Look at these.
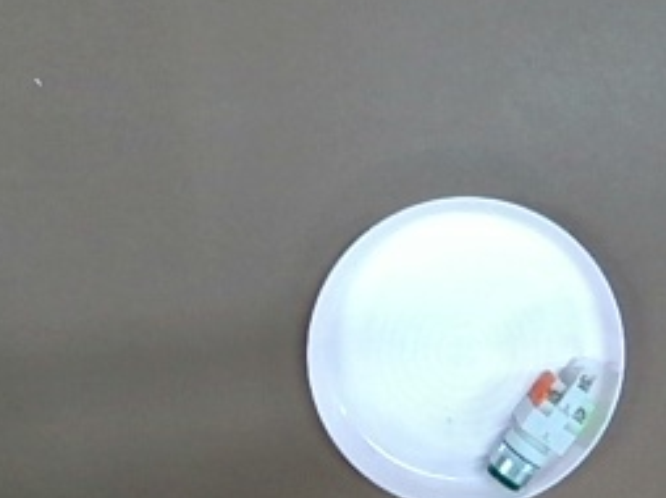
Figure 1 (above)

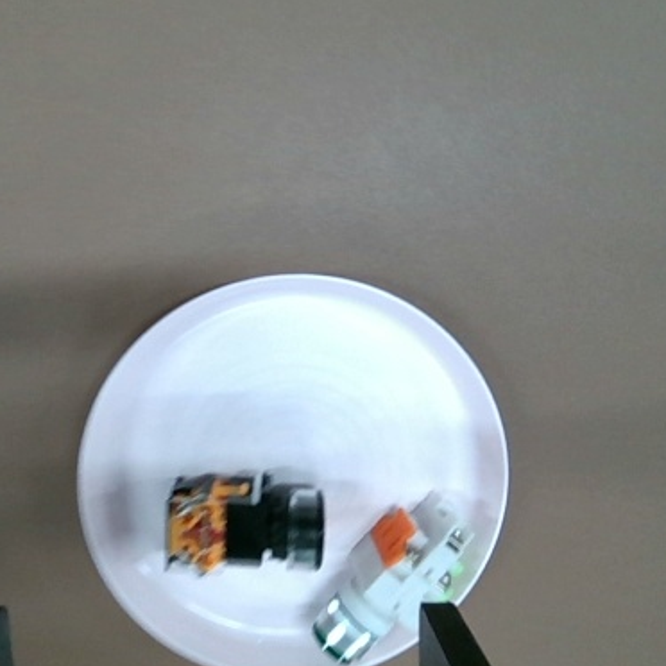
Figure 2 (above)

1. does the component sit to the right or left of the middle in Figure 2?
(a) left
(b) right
a
